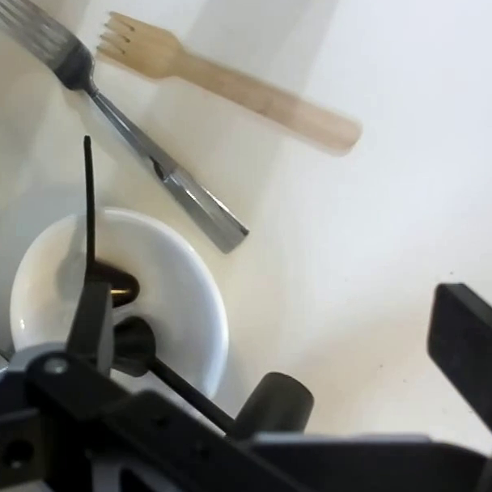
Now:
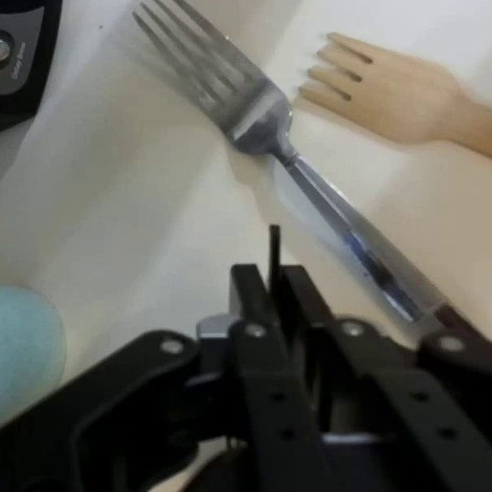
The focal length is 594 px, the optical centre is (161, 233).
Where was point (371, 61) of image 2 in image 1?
[133, 30]
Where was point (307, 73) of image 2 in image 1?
[101, 37]
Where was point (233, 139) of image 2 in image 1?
[63, 80]
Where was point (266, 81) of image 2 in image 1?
[78, 42]
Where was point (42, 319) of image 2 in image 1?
out of view
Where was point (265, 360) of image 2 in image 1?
on the gripper
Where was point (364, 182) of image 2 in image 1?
[137, 103]
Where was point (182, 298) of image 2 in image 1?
[46, 182]
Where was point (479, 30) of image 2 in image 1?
[187, 10]
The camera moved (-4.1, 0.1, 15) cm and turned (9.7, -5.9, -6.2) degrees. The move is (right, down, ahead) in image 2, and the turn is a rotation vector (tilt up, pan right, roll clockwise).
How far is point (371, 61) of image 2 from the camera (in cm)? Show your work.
Same point in image 1: (133, 30)
Lens distortion: small
With the camera's turn undone = (133, 30) rotated by (-9.7, 5.9, 6.2) degrees = (210, 138)
Shift in x = 210 - 371 = -161 px
Pixels from centre = 210 - 161 = 49 px
Depth = (focal length * move right - pixels from centre * move ahead) / shift = (594 * (-4.1) - 49 * 15) / (-161) = (-2435.4 - 735) / (-161) = -3170.4 / (-161) = 19.7 cm
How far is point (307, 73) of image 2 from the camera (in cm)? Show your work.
Same point in image 1: (101, 37)
Lens distortion: small
With the camera's turn undone = (101, 37) rotated by (-9.7, 5.9, 6.2) degrees = (179, 142)
Shift in x = 179 - 307 = -128 px
Pixels from centre = 179 - 161 = 18 px
Depth = (focal length * move right - pixels from centre * move ahead) / shift = (594 * (-4.1) - 18 * 15) / (-128) = (-2435.4 - 270) / (-128) = -2705.4 / (-128) = 21.1 cm
